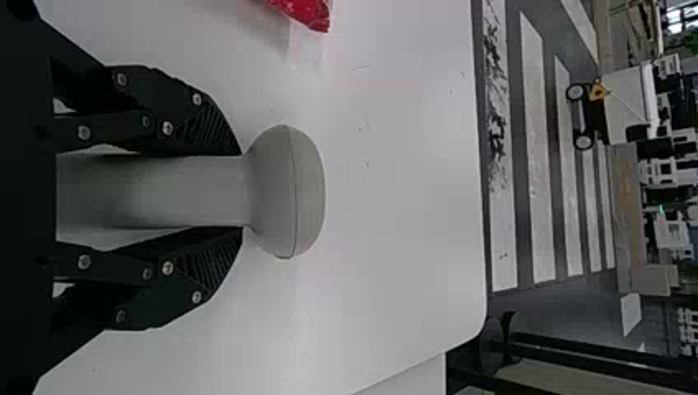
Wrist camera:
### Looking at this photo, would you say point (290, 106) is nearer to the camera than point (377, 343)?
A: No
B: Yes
B

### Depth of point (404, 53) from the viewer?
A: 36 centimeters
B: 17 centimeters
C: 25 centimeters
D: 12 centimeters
A

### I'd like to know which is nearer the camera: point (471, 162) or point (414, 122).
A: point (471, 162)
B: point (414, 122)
B

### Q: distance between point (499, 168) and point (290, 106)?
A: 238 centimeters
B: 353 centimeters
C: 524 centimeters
A

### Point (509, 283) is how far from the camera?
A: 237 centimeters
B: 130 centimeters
A

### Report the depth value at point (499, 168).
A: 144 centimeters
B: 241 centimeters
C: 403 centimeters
B

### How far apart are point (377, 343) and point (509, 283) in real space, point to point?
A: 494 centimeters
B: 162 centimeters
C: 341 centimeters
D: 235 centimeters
D

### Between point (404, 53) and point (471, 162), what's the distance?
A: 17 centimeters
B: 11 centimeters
A

